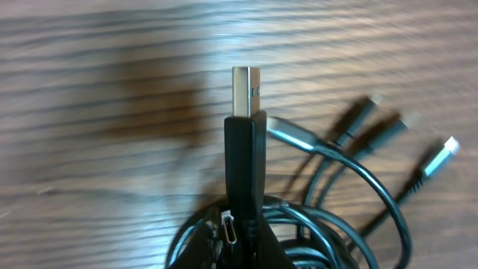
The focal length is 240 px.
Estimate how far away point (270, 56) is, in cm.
12.0
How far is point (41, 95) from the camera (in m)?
0.101
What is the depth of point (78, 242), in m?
0.121
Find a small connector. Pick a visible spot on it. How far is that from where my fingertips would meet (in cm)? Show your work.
Where the fingertips would meet: pixel (237, 221), depth ≈ 9.5 cm
Small connector: pixel (246, 75), depth ≈ 7.6 cm
Ahead = object depth - fingertip depth = 7.6 - 9.5 = -1.9 cm
Right of the fingertips ≈ 0.3 cm
Down from the fingertips ≈ -5.2 cm
Total distance = √(ahead² + right² + down²) = √((-1.9)² + 0.3² + (-5.2)²) = 5.5 cm
